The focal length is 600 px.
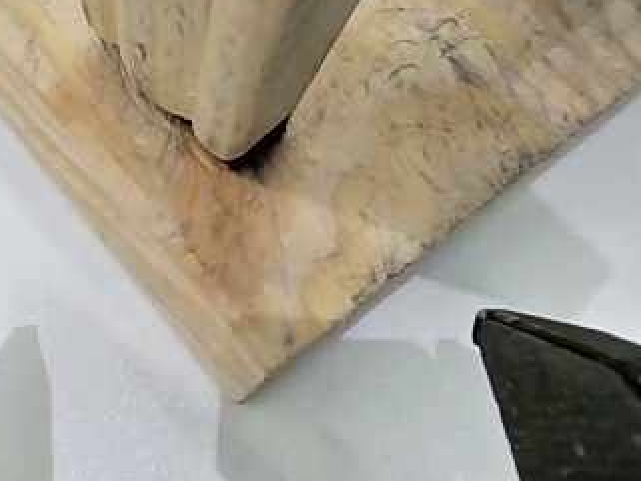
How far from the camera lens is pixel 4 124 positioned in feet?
0.41

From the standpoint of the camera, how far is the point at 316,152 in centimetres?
11.7

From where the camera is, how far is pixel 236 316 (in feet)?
0.33

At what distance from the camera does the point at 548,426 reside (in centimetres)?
8.3

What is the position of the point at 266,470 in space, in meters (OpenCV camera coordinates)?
(-0.010, 0.043, 0.109)

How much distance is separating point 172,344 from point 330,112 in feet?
0.18

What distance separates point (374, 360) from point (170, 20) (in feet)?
0.25

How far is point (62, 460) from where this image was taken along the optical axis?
0.326 feet

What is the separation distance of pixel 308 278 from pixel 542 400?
4.1cm

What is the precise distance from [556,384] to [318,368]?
49 millimetres

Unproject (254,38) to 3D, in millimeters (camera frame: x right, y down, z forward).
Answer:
(-8, -24, 74)

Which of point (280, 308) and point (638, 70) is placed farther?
point (638, 70)

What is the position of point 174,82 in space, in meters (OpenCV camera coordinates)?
(-0.023, -0.025, 0.096)

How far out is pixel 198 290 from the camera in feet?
0.33

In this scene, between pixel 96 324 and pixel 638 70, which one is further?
pixel 638 70

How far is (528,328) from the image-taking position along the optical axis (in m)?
0.09

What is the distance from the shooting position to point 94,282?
0.12 meters

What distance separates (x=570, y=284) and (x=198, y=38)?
10.2 cm

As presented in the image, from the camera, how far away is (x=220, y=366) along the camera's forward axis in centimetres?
10.5

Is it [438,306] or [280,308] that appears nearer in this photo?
[280,308]
